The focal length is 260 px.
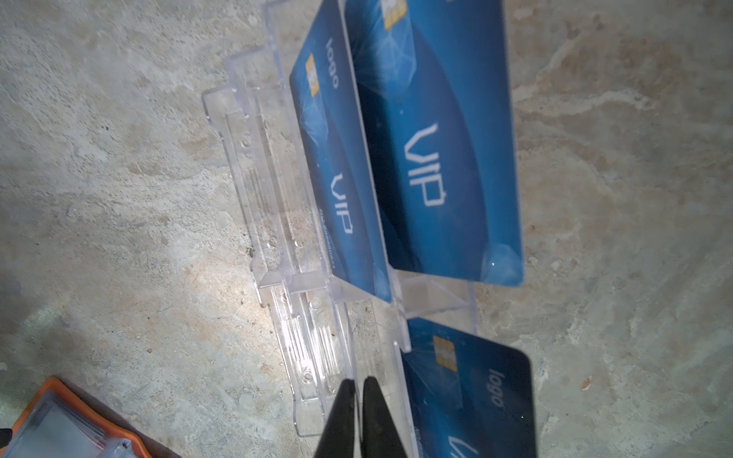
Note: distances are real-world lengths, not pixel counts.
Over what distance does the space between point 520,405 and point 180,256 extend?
0.661 feet

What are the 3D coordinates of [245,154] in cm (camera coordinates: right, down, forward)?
(-7.0, -5.5, 16.5)

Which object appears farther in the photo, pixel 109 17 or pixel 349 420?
pixel 109 17

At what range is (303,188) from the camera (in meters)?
0.17

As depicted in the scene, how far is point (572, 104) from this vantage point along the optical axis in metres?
0.16

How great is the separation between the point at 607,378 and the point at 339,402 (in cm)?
22.8

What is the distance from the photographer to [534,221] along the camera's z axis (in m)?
0.17

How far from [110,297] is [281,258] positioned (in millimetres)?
128

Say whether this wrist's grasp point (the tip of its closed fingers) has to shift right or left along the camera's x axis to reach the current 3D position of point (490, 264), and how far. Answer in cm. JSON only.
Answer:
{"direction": "right", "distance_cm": 3.7}

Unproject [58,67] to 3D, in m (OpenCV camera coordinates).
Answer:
(-0.179, -0.103, 0.156)

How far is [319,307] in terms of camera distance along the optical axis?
18.4 centimetres

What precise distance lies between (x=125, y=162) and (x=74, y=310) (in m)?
0.11

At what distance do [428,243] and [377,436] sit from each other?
0.05 m

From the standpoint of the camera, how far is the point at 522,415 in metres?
0.07

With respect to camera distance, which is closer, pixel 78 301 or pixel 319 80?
pixel 319 80

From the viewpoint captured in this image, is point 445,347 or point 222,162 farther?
point 222,162

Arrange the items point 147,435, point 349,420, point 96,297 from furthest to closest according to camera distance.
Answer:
point 147,435, point 96,297, point 349,420

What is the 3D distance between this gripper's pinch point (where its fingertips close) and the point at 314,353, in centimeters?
10.4

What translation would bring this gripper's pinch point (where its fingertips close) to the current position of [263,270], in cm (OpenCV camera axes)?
(-6.2, -3.5, 8.5)

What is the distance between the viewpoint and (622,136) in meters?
0.16

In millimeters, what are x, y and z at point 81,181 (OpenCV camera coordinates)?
(-180, -41, 169)

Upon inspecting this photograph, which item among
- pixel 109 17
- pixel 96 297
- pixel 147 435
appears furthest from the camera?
pixel 147 435

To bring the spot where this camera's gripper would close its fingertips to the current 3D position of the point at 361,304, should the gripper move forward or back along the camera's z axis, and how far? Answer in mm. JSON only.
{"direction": "forward", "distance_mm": 88}

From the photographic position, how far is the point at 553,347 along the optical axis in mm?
187

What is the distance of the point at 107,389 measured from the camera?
0.657 feet

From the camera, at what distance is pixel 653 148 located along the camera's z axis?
6.30 inches

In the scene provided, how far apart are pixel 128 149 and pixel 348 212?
0.547 feet
